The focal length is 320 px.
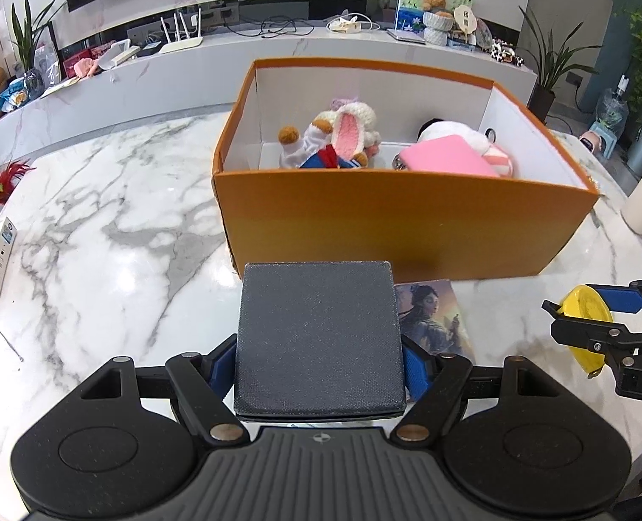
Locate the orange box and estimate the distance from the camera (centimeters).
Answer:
(404, 223), 19.0 centimeters

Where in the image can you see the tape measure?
[584, 303]

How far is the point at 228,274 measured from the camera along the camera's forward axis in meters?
0.250

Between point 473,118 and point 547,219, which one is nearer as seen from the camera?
point 547,219

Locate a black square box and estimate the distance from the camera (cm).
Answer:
(319, 338), 11.3 cm

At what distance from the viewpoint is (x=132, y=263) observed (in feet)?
0.833

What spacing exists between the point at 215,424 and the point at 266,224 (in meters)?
0.139

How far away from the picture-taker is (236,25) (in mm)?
1139

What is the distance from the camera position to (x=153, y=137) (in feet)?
1.265

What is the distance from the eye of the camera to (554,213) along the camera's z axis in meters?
0.185

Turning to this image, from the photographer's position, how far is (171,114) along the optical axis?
1.195 metres

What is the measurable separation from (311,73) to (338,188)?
7.89 inches

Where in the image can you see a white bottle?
[641, 202]

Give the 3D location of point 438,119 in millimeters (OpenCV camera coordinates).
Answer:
(138, -166, 328)

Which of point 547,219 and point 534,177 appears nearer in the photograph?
point 547,219

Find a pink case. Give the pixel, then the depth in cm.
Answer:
(446, 155), 25.0 cm

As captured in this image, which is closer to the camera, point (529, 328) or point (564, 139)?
point (529, 328)

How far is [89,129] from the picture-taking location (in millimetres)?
1170

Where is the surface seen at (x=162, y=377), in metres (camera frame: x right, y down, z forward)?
(-0.049, 0.036, 0.084)

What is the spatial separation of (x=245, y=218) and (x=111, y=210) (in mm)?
223

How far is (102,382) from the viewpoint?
0.237 ft

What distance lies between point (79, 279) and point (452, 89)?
44.4 centimetres
